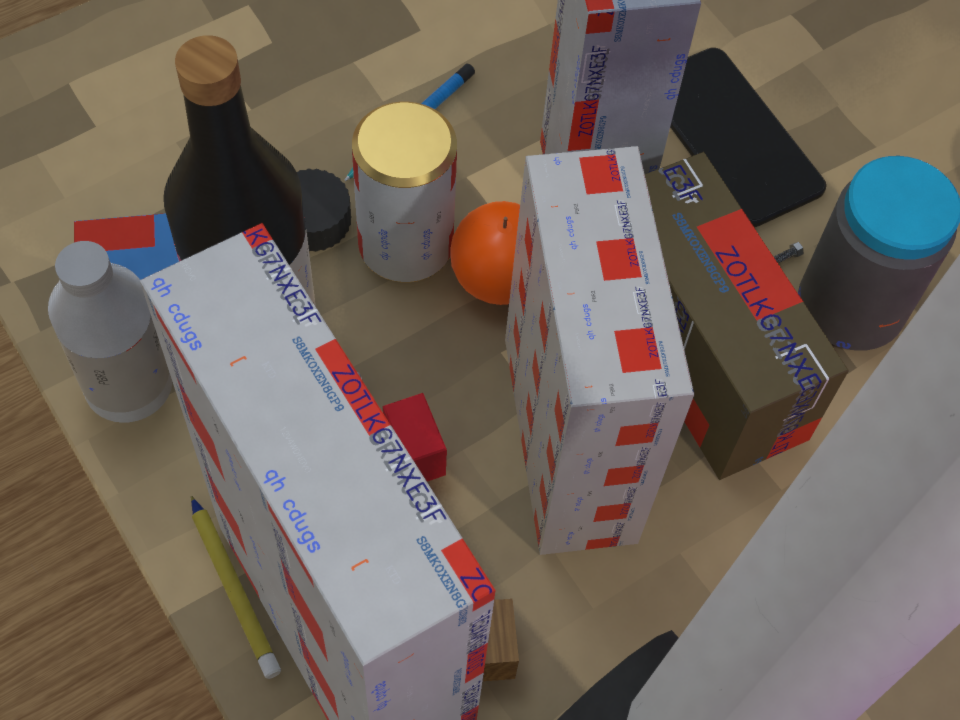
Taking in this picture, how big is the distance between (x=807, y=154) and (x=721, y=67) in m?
0.094

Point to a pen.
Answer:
(235, 591)

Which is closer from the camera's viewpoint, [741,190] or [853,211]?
[853,211]

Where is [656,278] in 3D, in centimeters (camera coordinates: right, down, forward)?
(9.2, -4.3, 76.1)

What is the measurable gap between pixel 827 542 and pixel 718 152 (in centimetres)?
61.4

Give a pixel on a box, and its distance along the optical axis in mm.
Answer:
(616, 75), 893 mm

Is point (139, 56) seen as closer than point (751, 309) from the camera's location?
No

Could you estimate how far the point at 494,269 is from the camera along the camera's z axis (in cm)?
94.5

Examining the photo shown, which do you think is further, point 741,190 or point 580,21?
point 741,190

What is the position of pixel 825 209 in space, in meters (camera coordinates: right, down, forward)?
(0.248, -0.108, 1.043)

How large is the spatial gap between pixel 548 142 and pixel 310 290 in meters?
0.233

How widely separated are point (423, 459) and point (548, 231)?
194 millimetres

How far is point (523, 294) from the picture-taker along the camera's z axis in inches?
33.97

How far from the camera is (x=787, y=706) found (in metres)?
0.545

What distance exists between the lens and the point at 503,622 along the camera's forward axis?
0.851 metres

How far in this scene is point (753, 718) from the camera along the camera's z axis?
563 millimetres

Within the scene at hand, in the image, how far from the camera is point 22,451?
1583 mm

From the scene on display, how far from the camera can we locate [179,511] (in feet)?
3.004

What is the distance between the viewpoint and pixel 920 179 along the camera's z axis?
0.898 metres
